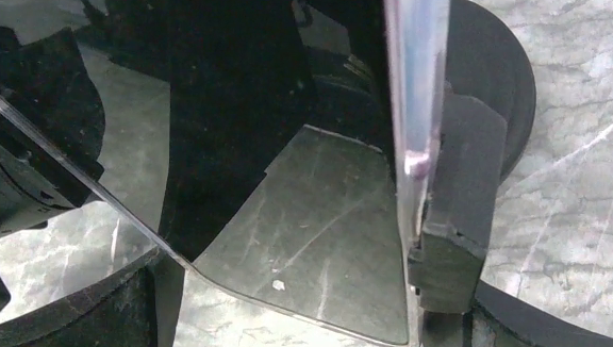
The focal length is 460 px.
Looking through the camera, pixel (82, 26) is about 69mm away.
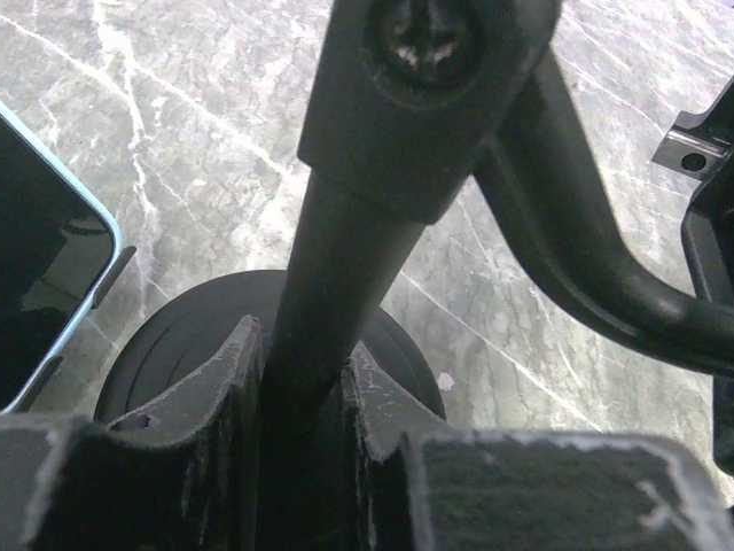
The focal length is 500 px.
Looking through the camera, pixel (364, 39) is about 47mm away.
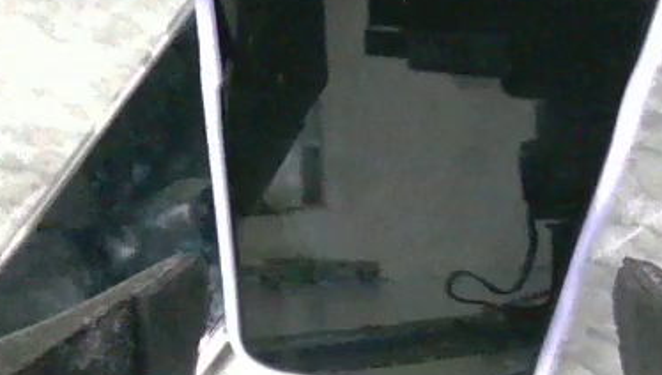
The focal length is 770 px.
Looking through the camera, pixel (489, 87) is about 121mm away.
